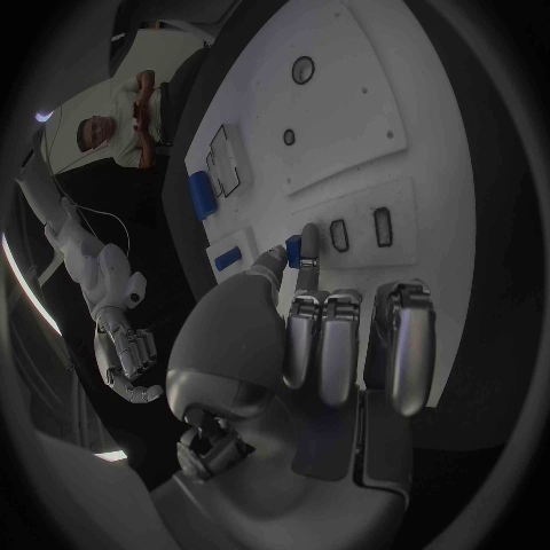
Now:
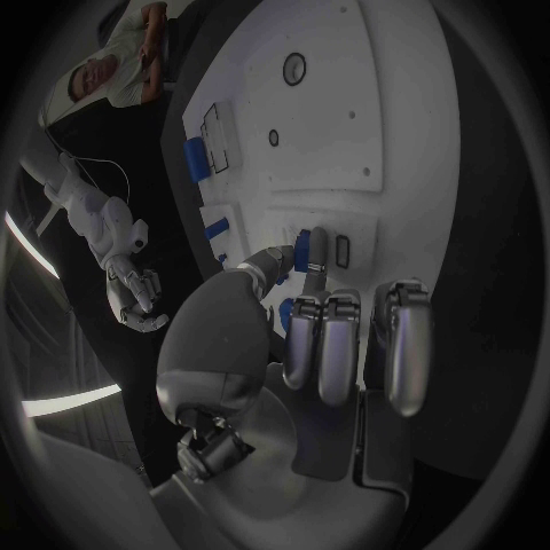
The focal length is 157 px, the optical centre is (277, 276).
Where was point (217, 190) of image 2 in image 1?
[225, 223]
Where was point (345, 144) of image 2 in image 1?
[364, 117]
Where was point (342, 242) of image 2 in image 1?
[380, 216]
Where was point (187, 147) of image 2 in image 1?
[192, 181]
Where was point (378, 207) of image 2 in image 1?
[407, 168]
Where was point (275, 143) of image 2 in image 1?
[291, 142]
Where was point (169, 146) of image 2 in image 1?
[170, 197]
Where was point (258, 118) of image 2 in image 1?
[270, 124]
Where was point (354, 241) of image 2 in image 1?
[394, 209]
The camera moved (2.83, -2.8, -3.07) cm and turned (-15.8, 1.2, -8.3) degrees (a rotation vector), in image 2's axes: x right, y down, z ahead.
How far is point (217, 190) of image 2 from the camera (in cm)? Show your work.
Same point in image 1: (225, 223)
Lens distortion: too large to triangulate
Depth by eye ≈ 24.9 cm
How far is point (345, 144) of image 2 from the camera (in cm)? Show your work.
Same point in image 1: (364, 117)
Lens distortion: too large to triangulate
Depth by eye ≈ 8.4 cm
